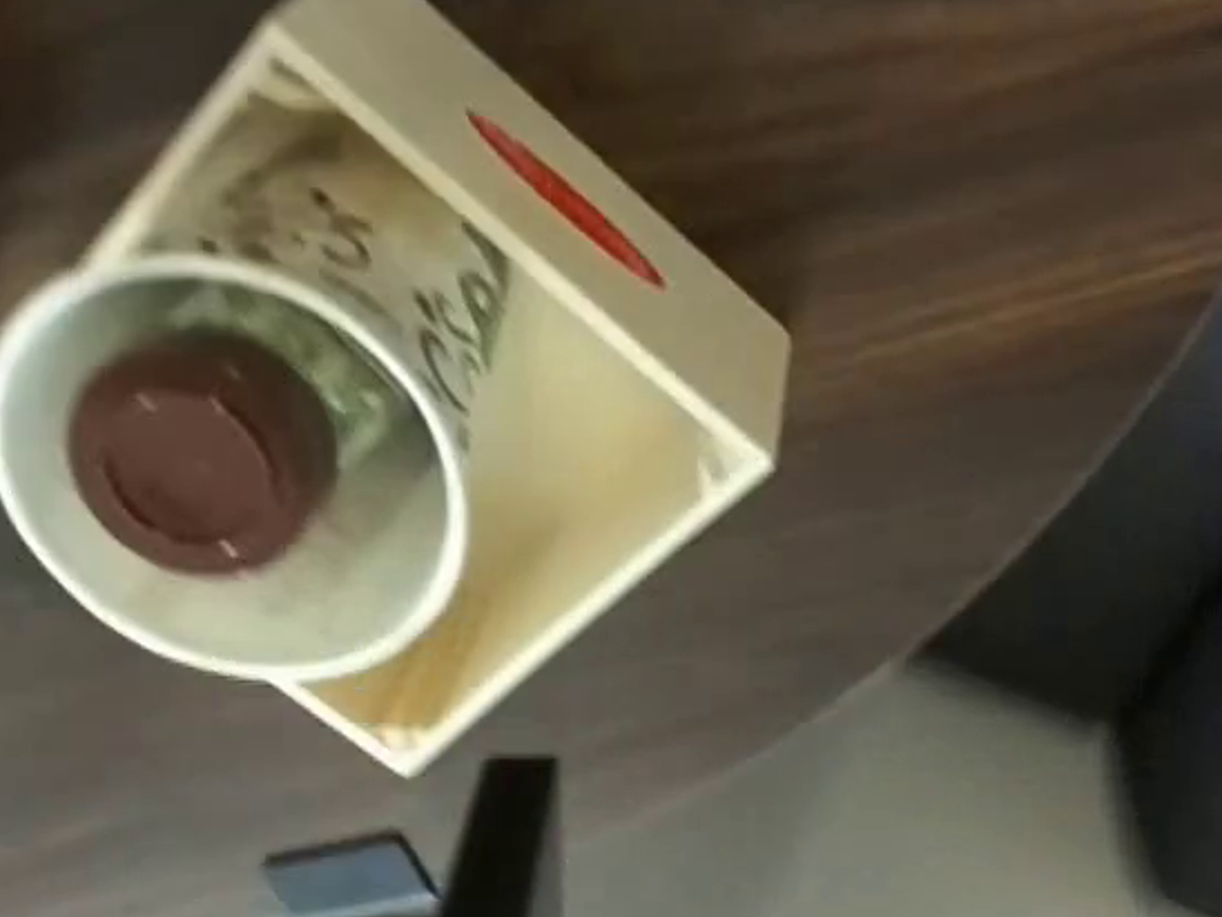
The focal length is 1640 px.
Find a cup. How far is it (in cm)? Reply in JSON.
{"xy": [355, 581], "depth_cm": 32.4}
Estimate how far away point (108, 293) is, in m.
0.296
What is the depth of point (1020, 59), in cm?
35.3
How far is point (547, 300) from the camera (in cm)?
39.5
